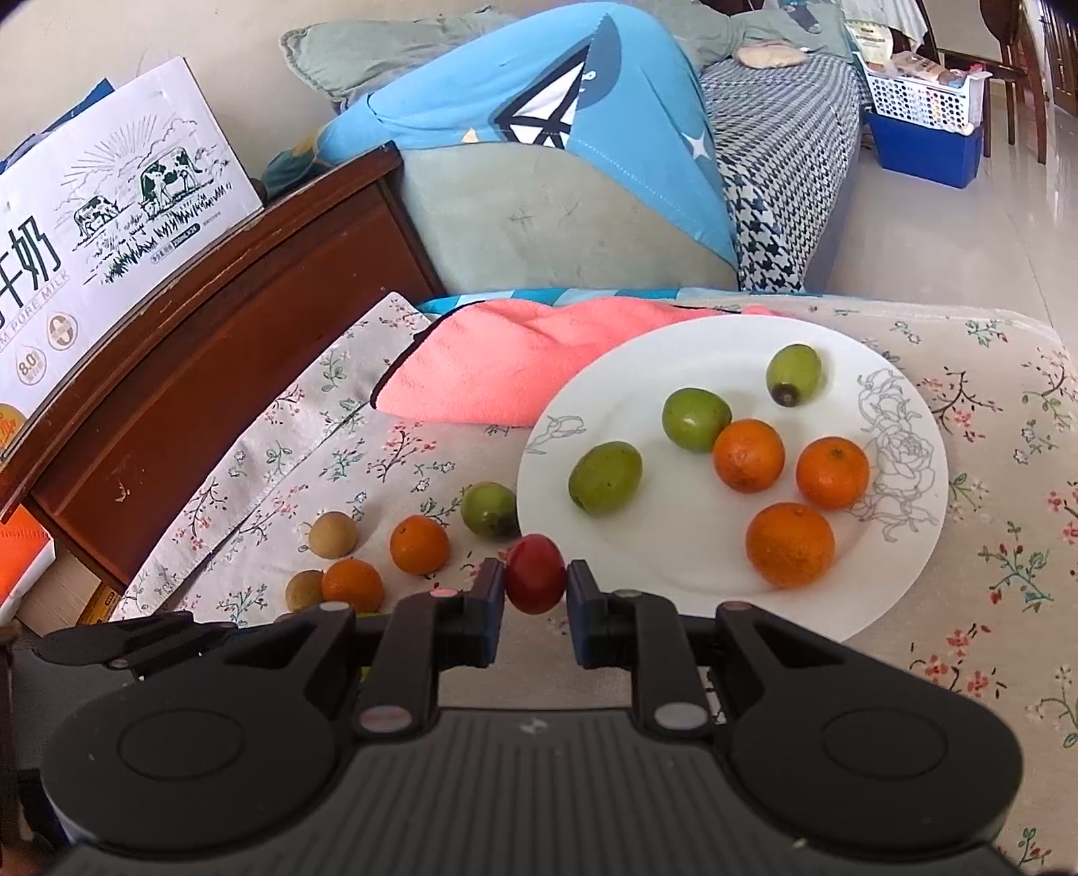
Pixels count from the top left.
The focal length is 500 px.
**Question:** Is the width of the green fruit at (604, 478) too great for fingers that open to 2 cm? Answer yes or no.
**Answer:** Yes.

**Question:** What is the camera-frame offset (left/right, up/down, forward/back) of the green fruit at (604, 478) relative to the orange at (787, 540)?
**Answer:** 5.8 cm left; 1.9 cm up; 5.8 cm forward.

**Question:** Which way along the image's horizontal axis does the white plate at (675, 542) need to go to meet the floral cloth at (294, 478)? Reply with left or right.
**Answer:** Left.

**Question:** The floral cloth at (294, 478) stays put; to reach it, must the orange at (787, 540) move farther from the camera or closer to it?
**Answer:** Farther.

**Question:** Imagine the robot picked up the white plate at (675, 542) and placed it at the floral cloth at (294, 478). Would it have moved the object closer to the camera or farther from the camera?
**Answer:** Farther.

